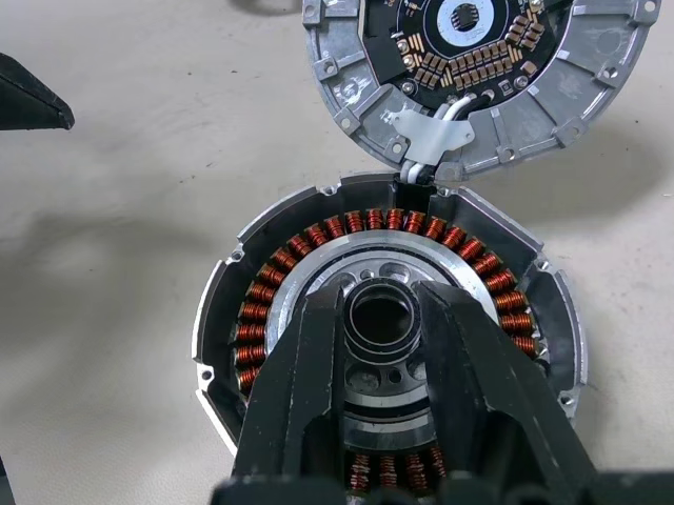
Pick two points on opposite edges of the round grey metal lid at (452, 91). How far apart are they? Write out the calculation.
Actual span ≈ 8.2 cm
Edge pixels: (320, 91), (618, 91)
Span in the image = 618 − 320 = 298 px
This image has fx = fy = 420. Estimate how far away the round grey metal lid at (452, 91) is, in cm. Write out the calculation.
Distance from the camera = focal length × actual span / span in the image = 420 × 8.2 / 298 = 11.6 cm
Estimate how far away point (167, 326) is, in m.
0.14
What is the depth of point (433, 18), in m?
0.12
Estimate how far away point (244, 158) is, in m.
0.17
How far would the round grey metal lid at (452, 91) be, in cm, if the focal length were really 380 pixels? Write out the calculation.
Distance from the camera = focal length × actual span / span in the image = 380 × 8.2 / 298 = 10.5 cm
